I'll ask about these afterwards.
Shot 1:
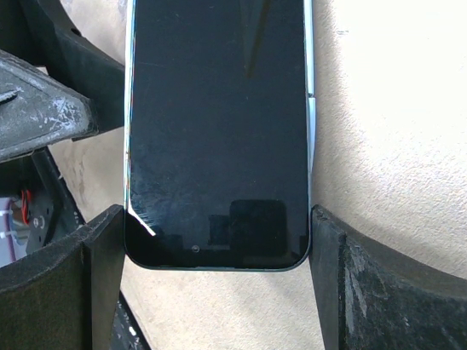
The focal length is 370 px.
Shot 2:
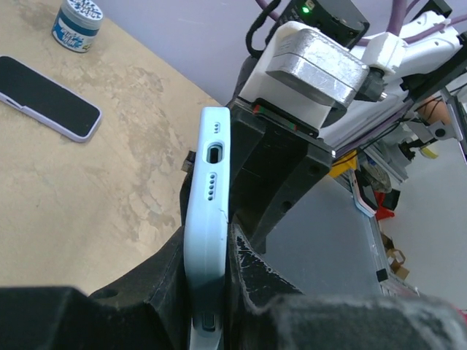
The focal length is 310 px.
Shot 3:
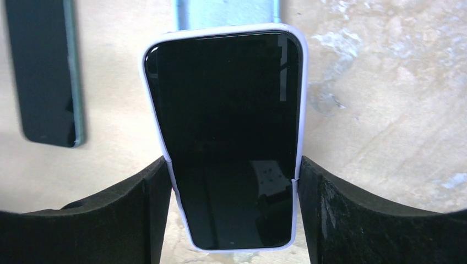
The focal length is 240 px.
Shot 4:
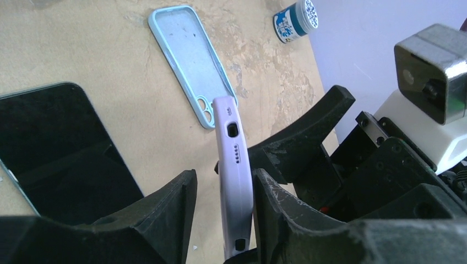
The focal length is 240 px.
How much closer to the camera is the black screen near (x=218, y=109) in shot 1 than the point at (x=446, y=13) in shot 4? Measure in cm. 32.6
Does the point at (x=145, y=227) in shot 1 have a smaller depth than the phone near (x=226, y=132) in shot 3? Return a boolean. false
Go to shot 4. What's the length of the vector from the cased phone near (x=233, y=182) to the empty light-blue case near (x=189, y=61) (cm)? 22.8
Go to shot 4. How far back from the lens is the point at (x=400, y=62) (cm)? 13.5
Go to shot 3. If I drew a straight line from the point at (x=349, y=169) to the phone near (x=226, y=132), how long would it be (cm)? 11.4
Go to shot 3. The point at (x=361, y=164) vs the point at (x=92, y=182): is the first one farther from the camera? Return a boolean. false
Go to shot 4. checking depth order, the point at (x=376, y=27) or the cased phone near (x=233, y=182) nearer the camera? cased phone near (x=233, y=182)
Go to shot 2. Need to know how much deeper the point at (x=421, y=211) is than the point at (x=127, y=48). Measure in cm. 217.1
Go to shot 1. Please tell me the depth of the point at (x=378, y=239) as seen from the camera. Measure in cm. 14.4
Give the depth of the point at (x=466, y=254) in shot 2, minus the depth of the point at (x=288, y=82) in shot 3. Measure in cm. 231.1
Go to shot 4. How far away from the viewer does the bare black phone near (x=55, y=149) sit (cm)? 18.0
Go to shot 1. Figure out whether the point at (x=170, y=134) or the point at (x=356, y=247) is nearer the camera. point at (x=356, y=247)
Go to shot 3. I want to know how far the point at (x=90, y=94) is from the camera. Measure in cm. 22.2
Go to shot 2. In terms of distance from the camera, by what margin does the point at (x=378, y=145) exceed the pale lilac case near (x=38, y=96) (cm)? 98.0
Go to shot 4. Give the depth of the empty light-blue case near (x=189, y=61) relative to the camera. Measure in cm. 29.6
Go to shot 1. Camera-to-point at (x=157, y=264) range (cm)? 14.0
